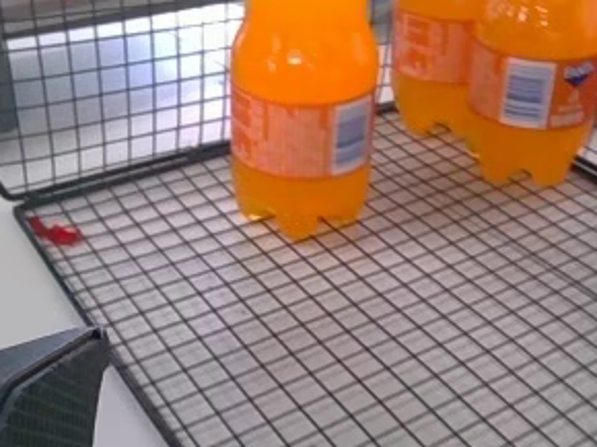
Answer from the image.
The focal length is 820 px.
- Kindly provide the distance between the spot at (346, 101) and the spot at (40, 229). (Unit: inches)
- 5.8 inches
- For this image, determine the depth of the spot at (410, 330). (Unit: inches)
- 12.3 inches
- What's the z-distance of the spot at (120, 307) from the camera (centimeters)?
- 31.9 centimeters
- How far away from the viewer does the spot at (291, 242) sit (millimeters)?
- 362 millimeters
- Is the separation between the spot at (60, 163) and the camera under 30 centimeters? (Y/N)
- N
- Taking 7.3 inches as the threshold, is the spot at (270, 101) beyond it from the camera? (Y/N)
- Y
